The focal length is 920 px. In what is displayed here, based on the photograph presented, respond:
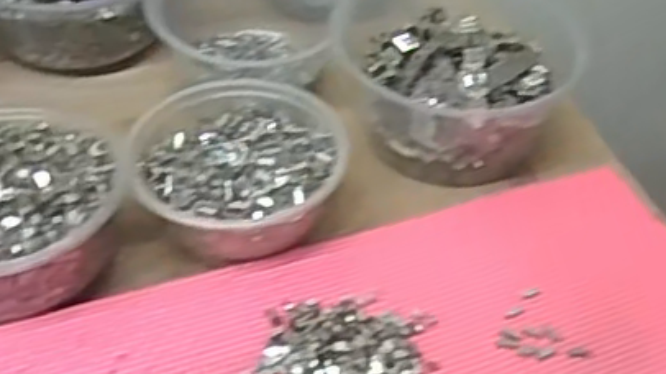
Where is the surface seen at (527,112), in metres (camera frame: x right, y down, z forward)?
(0.106, -0.041, 0.493)

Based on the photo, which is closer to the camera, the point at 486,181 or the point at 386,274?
the point at 386,274

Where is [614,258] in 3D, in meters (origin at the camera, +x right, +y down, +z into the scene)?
(0.144, 0.037, 0.462)

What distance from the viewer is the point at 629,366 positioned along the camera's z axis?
0.412 meters

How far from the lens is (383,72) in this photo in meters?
0.525

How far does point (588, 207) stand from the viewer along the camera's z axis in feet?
1.616

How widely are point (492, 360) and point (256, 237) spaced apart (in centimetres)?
12.6

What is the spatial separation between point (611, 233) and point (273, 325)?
0.184m

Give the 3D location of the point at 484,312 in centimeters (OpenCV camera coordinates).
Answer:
(7.3, 6.0, 43.8)

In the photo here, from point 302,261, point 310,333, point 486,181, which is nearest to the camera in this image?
point 310,333

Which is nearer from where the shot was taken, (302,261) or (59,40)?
(302,261)

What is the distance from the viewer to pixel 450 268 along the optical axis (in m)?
0.459

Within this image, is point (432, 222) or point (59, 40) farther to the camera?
point (59, 40)

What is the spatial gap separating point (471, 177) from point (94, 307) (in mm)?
209

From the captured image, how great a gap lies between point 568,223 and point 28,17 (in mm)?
329

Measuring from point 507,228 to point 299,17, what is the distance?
0.237 metres

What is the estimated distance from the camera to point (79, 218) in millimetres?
420

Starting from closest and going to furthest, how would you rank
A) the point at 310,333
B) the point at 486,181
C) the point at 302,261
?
1. the point at 310,333
2. the point at 302,261
3. the point at 486,181

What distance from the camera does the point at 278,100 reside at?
50.5cm

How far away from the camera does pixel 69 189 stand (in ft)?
1.410

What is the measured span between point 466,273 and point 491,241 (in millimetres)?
26

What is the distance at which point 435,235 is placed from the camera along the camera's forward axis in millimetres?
479

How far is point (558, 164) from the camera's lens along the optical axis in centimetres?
53.6
